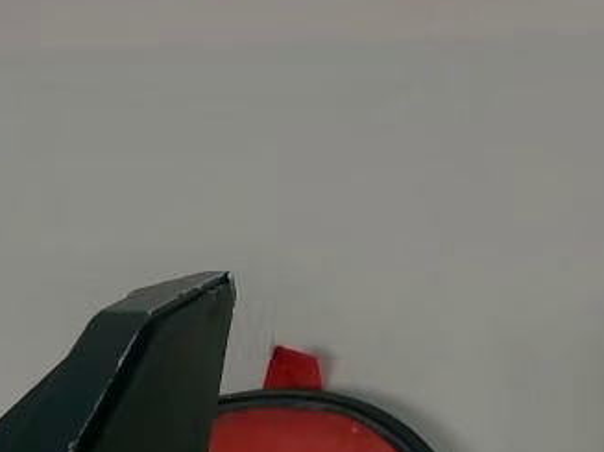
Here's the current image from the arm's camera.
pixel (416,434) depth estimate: 25cm
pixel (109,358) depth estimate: 7cm
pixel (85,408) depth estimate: 7cm
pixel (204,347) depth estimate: 9cm
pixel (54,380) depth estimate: 7cm
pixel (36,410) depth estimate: 7cm
